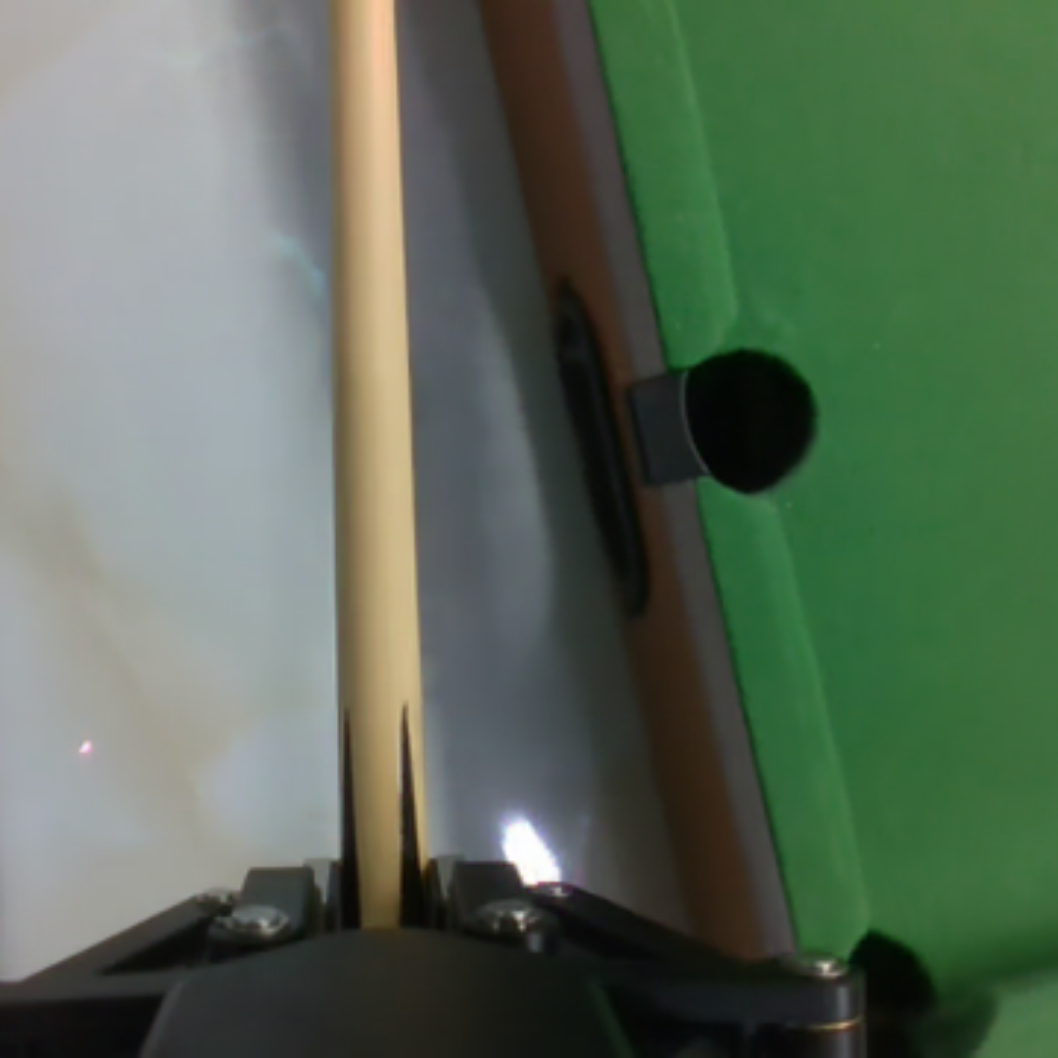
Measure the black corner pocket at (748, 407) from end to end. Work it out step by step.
Real span ≈ 3.5 cm
Edge pixels: (734, 350), (769, 490)
Apparent span = √((769 - 734)² + (490 - 350)²) = 144 px
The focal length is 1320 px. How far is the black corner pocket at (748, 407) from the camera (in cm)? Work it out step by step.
Distance = focal length · real span / apparent span = 1320 · 3.5 / 144 = 32.1 cm
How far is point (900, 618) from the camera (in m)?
0.323
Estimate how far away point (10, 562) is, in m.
0.360
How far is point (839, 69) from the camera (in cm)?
31.4
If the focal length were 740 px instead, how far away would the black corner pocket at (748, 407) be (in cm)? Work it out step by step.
Distance = focal length · real span / apparent span = 740 · 3.5 / 144 = 18.0 cm
